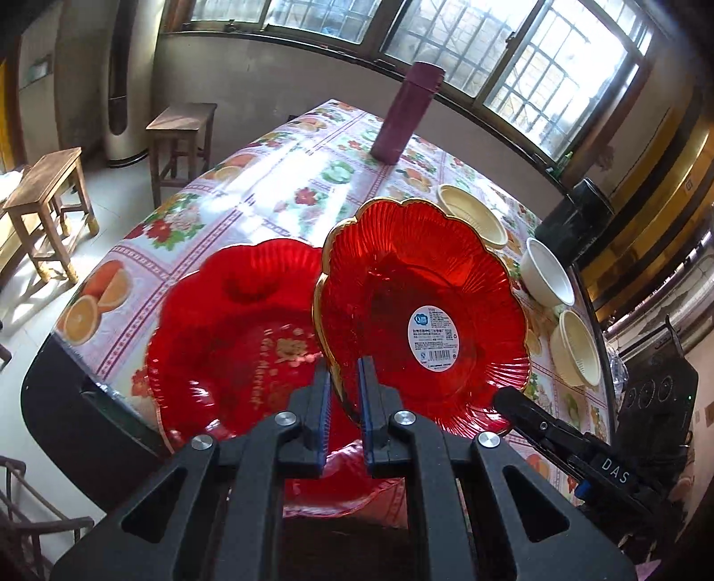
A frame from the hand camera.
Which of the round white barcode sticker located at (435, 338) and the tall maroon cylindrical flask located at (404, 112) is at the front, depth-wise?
The round white barcode sticker is the nearer one.
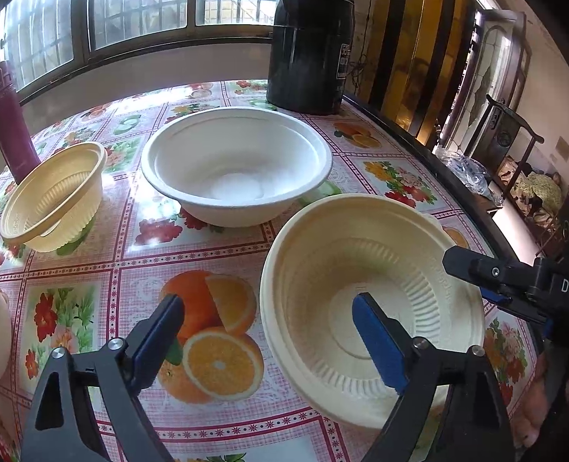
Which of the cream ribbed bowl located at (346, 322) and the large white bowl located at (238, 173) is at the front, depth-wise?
The cream ribbed bowl is the nearer one.
